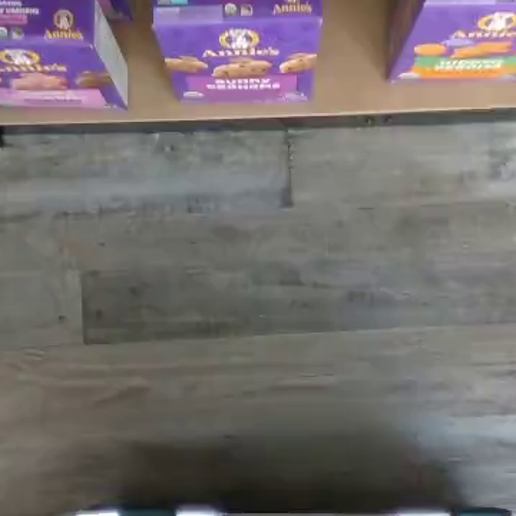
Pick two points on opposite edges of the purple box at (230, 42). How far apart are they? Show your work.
Real size ≈ 13.6 cm
Opposite edges: (159, 42), (318, 42)
Size in pixels = 318 - 159 = 159 px
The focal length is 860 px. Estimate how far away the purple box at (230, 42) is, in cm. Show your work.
Distance = focal length × real size / size in pixels = 860 × 13.6 / 159 = 73.6 cm
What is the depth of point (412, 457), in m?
0.95
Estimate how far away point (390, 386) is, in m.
0.95
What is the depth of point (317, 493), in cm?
94.7
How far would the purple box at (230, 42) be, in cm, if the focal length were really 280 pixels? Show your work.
Distance = focal length × real size / size in pixels = 280 × 13.6 / 159 = 23.9 cm
